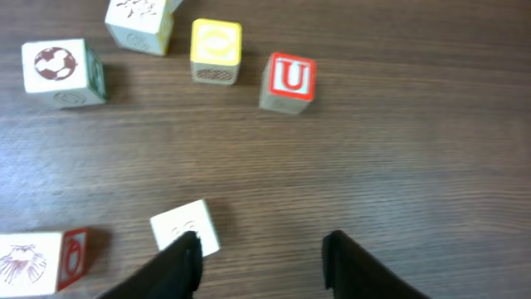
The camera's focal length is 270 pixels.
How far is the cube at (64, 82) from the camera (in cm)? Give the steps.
True size ≈ 3.9 cm
Edge pixels: (61, 40), (66, 107)
Size in pixels = √((66 - 61)² + (107 - 40)²) = 67 px
Depth = focal length × true size / size in pixels = 270 × 3.9 / 67 = 15.7 cm
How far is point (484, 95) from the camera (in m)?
0.245
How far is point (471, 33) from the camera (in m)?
0.256
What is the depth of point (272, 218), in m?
0.186
